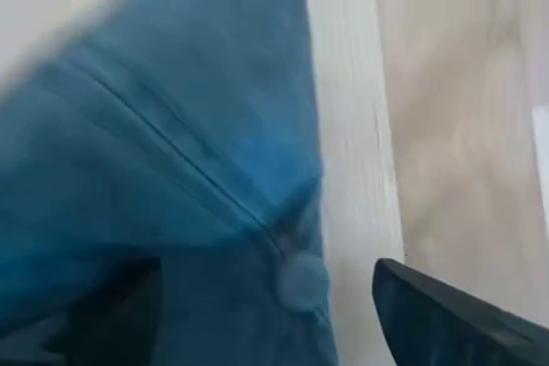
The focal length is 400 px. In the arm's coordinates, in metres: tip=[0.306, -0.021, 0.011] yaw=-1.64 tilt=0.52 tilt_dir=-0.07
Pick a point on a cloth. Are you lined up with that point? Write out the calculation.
Cloth: pixel (139, 155)
Spot straight below the gripper: (263, 289)
Gap right in the picture ≈ -0.036 m
Gap up in the picture ≈ 0.037 m
Picture right, in the arm's axes = (cos(yaw), sin(yaw)) = (cos(-1.64), sin(-1.64)) = (-0.069, -0.998)
Picture up, in the arm's axes = (-sin(yaw), cos(yaw)) = (0.998, -0.069)
Move = gap right × picture right + gap up × picture up = -0.036 × (-0.069, -0.998) + 0.037 × (0.998, -0.069) = (0.039, 0.033) m
Goal = tip + move = (0.306, -0.021) + (0.039, 0.033) = (0.345, 0.012) m
Distance to move = √(0.039² + 0.033²) = 0.051 m
Lined up (within 0.02 m)? 0.051 ≥ 0.02, so no
